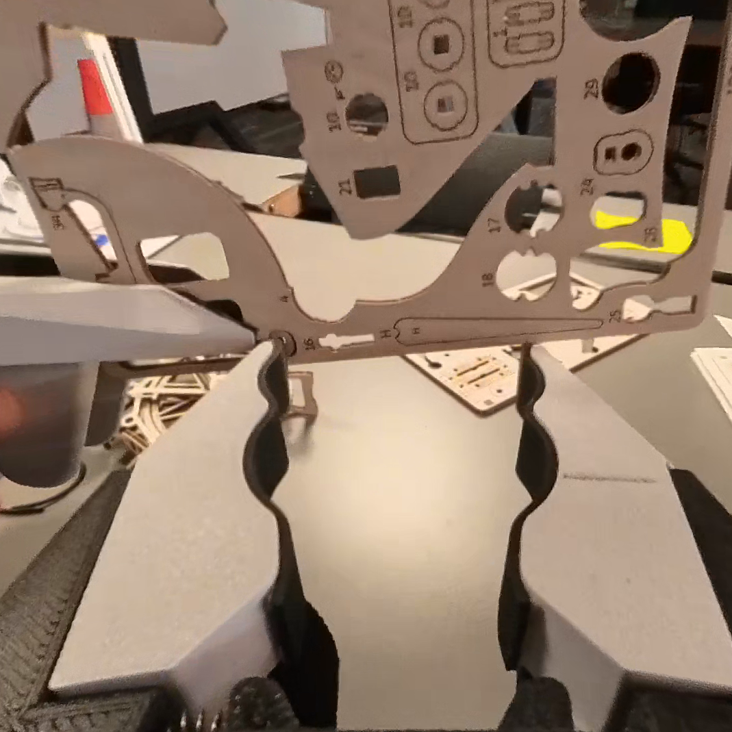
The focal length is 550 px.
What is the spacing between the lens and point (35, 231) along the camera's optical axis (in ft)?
1.592

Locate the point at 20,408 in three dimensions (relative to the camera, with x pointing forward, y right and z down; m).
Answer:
(0.148, -0.087, 0.012)

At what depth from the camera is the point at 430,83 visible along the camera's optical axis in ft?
0.390

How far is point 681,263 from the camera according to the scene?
12.8 cm

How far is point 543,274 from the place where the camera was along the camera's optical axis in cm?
40.2

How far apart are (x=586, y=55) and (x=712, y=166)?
0.037 meters

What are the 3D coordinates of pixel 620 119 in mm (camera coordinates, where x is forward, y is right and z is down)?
(116, 55, -52)

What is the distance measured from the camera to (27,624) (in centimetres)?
6.9

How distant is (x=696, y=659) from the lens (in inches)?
2.32

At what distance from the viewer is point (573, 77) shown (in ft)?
0.376

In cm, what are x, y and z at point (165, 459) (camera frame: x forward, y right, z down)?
(9.6, -3.4, 1.7)

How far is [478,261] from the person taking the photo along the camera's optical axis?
5.29 inches

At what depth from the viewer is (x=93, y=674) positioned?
0.207ft
